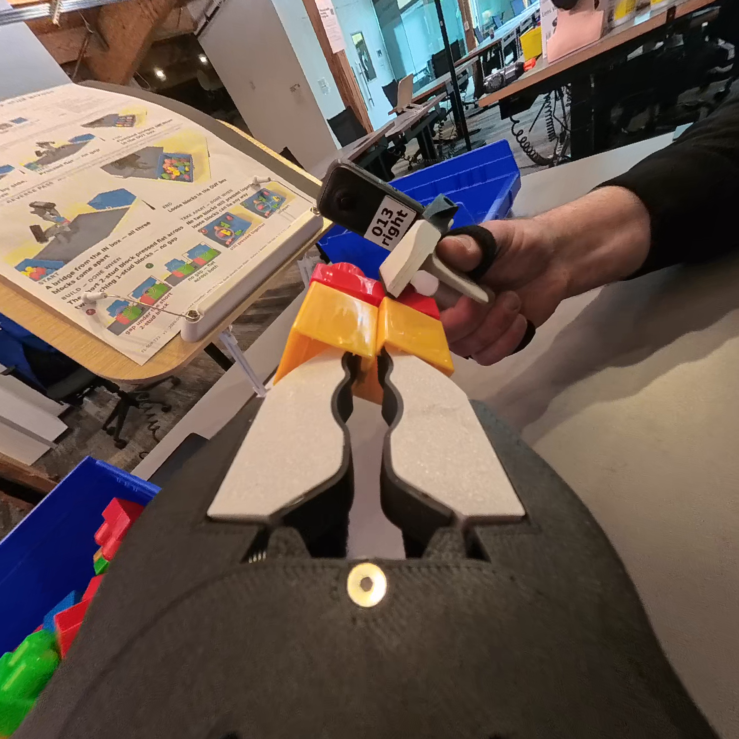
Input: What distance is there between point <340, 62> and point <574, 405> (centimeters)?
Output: The distance is about 484.4 cm.
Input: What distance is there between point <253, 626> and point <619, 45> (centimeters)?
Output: The distance is about 189.4 cm.
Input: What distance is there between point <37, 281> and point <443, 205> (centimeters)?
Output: The distance is about 33.6 cm.
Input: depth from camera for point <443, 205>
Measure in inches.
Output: It's 7.4 in away.
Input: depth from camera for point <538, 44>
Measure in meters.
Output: Around 1.470 m.
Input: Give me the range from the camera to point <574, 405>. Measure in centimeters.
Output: I'd estimate 25.3 cm.
